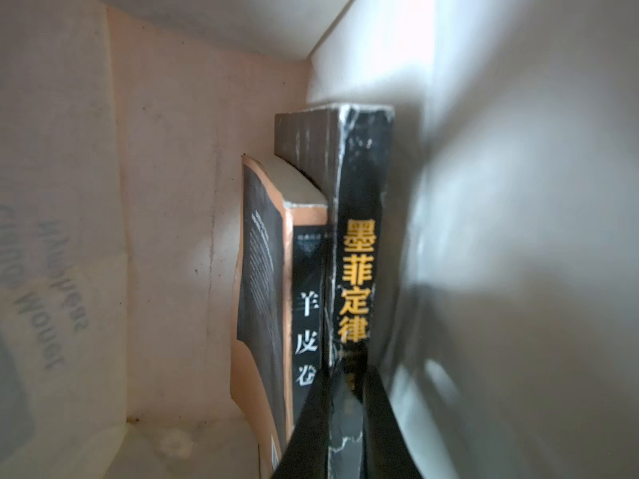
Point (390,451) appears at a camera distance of 6.1 cm.
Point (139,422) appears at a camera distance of 26.9 cm.
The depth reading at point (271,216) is 10.5 cm.
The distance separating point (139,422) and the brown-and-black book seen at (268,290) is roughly 25.4 cm.
